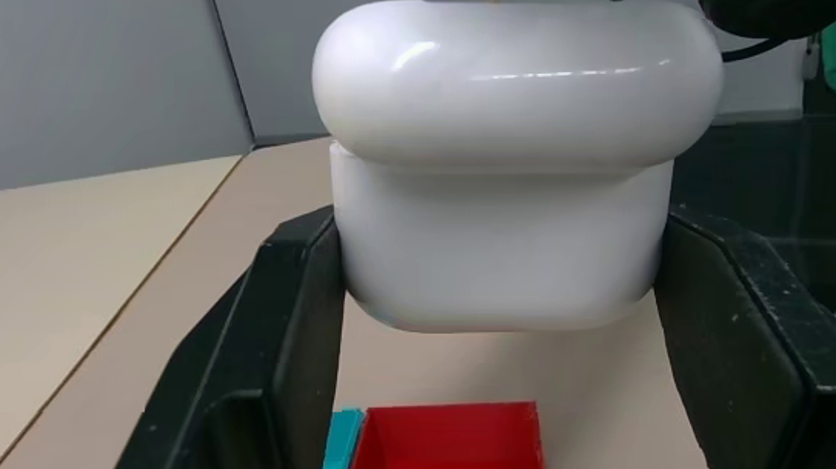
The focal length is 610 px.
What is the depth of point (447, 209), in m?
0.08
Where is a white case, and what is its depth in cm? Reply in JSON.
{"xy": [514, 183], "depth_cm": 8.2}
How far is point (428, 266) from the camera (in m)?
0.09
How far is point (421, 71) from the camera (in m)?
0.07
